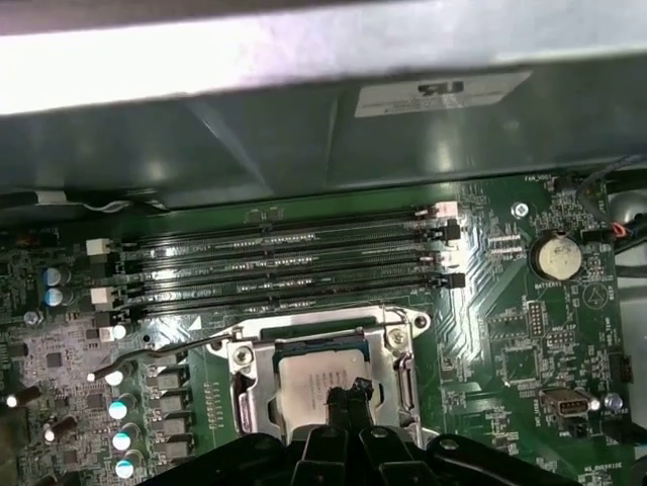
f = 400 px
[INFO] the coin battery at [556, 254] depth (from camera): 183 millimetres
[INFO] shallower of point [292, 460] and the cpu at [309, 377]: point [292, 460]
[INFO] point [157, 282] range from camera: 183 millimetres
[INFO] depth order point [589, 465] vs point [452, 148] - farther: point [589, 465]
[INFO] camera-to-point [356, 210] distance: 185 millimetres
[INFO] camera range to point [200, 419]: 185 millimetres
